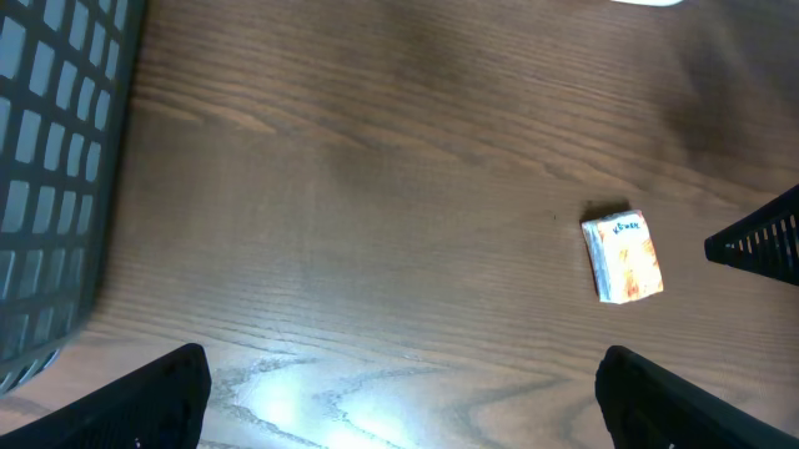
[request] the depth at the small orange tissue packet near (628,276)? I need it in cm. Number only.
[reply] 34.7
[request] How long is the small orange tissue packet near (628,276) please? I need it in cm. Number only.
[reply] 7.7
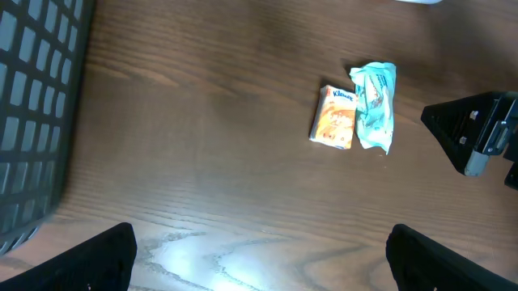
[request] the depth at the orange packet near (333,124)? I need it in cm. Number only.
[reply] 33.3
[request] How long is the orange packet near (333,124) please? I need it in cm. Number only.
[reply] 7.3
